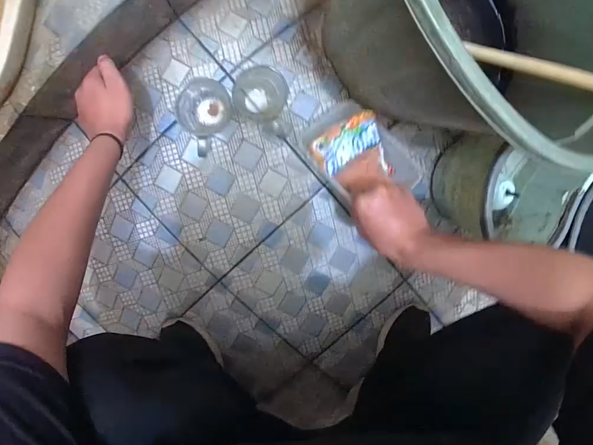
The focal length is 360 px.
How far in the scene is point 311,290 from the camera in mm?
662

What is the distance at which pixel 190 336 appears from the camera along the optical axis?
0.607 metres

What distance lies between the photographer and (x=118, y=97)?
38.3cm

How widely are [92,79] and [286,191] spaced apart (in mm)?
361

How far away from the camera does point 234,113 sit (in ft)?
1.847

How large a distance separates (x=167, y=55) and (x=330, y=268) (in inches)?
18.55

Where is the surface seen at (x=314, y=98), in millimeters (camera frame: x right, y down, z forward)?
(28, -208, 583)

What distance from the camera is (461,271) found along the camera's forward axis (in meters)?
0.360

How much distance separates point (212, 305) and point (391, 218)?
37.4 cm

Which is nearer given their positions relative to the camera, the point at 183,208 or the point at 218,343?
the point at 183,208

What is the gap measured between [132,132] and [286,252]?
0.338 m

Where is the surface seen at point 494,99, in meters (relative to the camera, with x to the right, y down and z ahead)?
(0.134, -0.083, 0.209)

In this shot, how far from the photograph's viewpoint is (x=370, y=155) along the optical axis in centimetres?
52.8

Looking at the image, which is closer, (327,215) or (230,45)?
(230,45)

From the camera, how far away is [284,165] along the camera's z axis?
603 millimetres

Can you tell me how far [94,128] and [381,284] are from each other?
56.1cm

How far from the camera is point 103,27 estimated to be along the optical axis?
0.359 meters

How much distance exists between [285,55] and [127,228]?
400 millimetres

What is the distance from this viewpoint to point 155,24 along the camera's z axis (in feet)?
1.536

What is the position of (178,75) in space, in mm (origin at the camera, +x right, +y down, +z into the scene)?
(-195, -236, 532)
